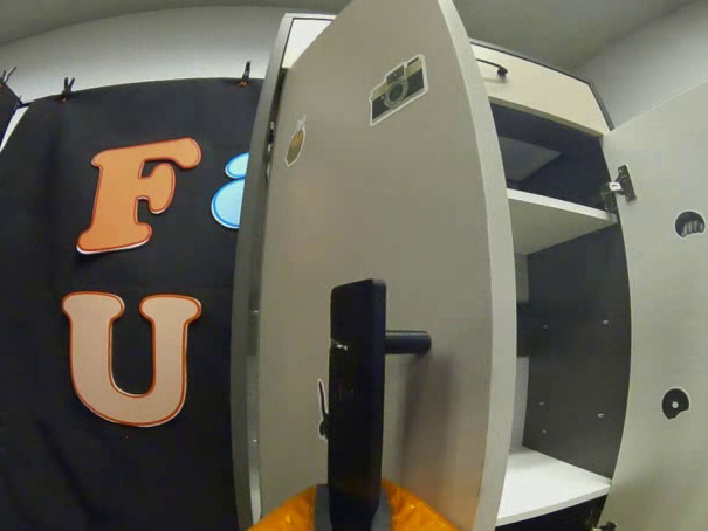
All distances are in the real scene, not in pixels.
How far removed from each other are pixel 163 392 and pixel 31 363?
0.11 metres

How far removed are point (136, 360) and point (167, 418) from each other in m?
0.05

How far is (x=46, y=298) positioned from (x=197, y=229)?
0.13m

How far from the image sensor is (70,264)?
0.668ft

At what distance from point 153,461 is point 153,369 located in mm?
78

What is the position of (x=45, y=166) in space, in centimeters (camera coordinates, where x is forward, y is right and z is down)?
(20.9, -23.6, -10.0)

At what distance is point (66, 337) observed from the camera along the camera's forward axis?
0.644ft

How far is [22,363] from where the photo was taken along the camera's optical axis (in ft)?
0.60

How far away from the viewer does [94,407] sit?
0.19 metres

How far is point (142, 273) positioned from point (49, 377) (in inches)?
4.53

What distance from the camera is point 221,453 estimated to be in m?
0.21

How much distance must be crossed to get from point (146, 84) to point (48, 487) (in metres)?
0.38

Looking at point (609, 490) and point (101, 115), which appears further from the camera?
point (101, 115)

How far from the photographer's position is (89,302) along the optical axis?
202mm

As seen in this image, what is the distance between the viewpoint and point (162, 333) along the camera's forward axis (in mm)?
213

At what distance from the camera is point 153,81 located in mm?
243

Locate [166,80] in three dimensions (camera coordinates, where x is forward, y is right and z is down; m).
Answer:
(0.246, -0.149, -0.180)

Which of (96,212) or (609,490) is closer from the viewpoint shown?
(609,490)

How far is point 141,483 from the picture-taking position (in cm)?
19.1

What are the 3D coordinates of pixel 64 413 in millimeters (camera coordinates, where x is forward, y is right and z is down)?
(188, -208, 111)
